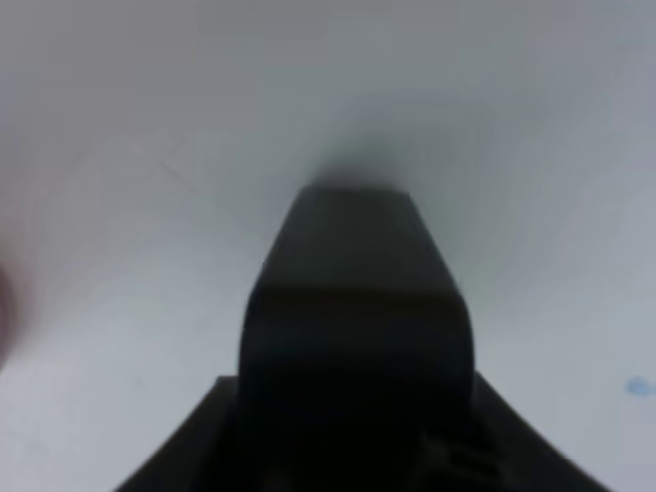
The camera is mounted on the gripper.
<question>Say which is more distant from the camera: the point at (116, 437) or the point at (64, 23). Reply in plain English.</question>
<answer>Looking at the point at (116, 437) and the point at (64, 23), the one further back is the point at (64, 23).</answer>
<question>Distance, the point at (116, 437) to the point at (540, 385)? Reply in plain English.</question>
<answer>Taking depth into account, the point at (116, 437) and the point at (540, 385) are 13.5 cm apart.</answer>
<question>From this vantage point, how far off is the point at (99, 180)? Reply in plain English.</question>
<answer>Judging by eye, the point at (99, 180) is 18.7 cm from the camera.</answer>
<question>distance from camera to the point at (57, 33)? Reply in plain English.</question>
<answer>The camera sees the point at (57, 33) at a depth of 17.8 cm.</answer>
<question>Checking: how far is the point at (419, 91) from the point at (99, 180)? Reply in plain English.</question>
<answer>Between the point at (419, 91) and the point at (99, 180), the distance is 9.8 cm.</answer>
